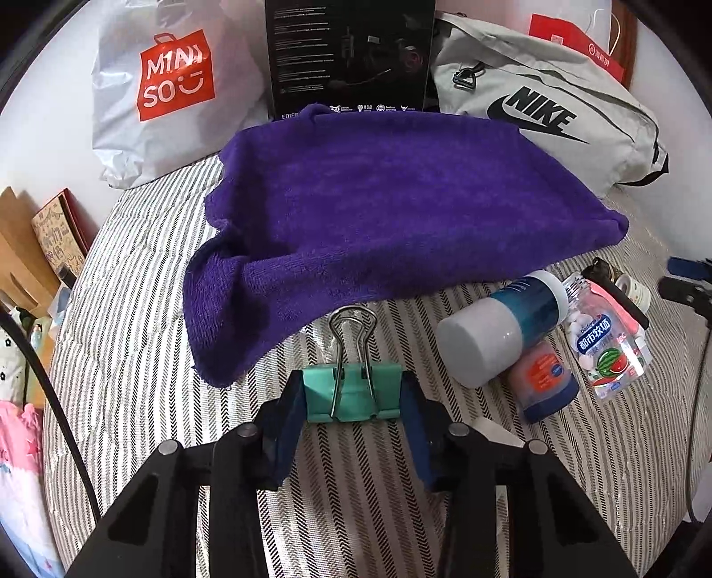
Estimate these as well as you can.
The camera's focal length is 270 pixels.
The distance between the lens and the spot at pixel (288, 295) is 0.127 meters.
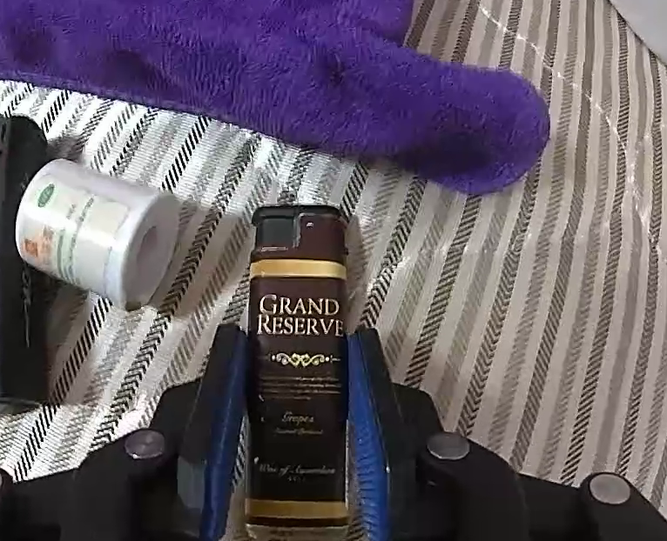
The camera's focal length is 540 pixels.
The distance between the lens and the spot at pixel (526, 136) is 0.122 meters.
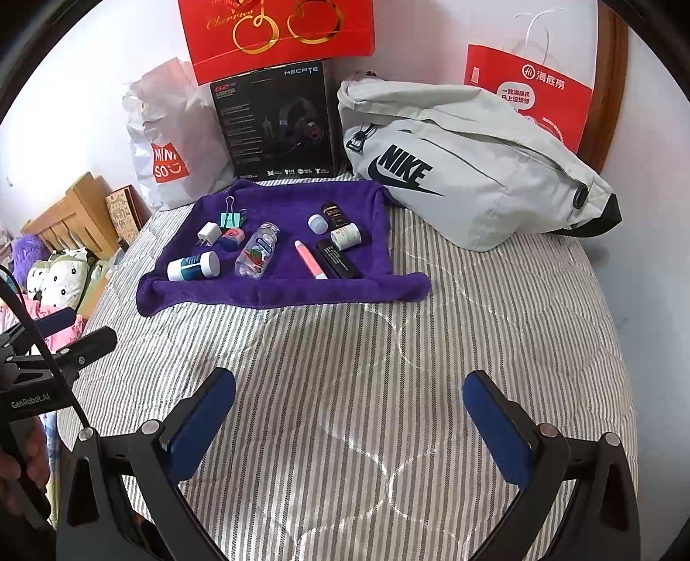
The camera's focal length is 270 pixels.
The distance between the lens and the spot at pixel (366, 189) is 0.405 meters.
